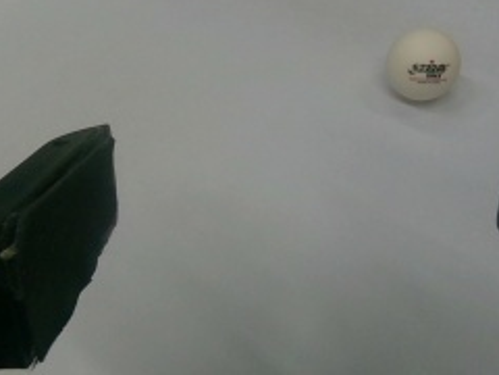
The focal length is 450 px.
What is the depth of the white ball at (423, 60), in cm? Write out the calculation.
Actual span ≈ 4.0 cm
Edges: (423, 30), (423, 103)
Span in the image = 103 − 30 = 73 px
Distance from the camera = focal length × actual span / span in the image = 450 × 4.0 / 73 = 24.7 cm
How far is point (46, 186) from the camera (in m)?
0.069
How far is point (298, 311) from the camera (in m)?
0.184
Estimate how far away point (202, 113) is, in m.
0.268
